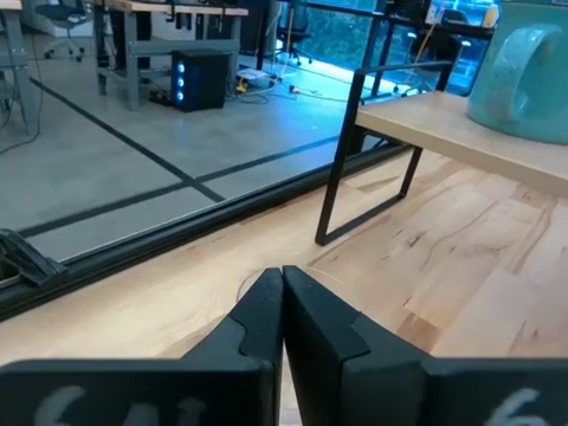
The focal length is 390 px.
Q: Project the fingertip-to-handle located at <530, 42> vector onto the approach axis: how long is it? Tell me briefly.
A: About 201 mm along the axis.
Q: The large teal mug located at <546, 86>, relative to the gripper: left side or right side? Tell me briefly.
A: I'm going with right.
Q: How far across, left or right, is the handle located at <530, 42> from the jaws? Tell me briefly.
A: I'd say 193 mm to the right.
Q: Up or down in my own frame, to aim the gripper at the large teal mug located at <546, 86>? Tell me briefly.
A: Move the gripper up.
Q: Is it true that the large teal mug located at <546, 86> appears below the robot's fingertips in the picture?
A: No.
